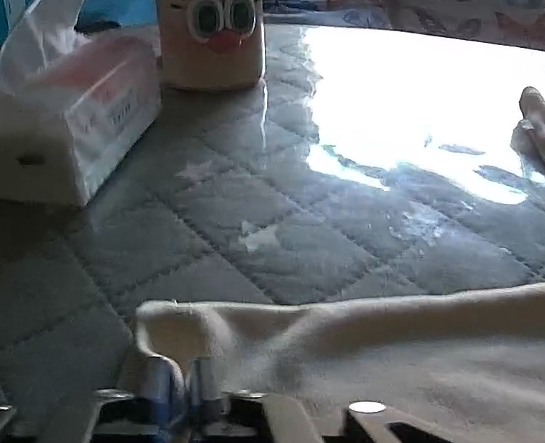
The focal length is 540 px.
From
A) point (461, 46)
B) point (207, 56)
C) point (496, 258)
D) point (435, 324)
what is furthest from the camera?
point (461, 46)

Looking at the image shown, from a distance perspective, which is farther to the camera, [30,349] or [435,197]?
[435,197]

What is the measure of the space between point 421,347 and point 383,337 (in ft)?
0.051

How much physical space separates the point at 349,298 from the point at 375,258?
0.031 meters

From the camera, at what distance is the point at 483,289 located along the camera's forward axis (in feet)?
0.732

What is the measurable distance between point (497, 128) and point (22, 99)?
31.4cm

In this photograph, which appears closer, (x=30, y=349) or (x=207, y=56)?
(x=30, y=349)

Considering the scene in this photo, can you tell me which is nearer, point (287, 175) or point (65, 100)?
point (65, 100)

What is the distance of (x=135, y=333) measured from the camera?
0.195m

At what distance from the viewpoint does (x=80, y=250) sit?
239 millimetres

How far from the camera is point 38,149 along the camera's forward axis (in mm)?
246

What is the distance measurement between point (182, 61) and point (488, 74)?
11.20 inches

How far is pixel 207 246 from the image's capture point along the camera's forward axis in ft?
0.801

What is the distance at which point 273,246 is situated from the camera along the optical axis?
0.245 m

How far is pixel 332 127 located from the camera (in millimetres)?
354

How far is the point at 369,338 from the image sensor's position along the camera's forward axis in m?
0.198

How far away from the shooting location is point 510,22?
1.588 meters

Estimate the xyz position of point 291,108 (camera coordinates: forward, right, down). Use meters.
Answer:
(0.378, 0.015, -0.080)

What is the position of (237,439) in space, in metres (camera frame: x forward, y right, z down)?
(0.095, -0.006, 0.041)

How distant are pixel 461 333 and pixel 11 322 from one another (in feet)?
0.599

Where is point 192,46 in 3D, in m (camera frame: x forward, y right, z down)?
(0.373, -0.055, -0.128)

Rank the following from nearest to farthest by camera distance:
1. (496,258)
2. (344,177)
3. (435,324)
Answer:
(435,324)
(496,258)
(344,177)

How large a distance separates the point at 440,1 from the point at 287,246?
5.408ft
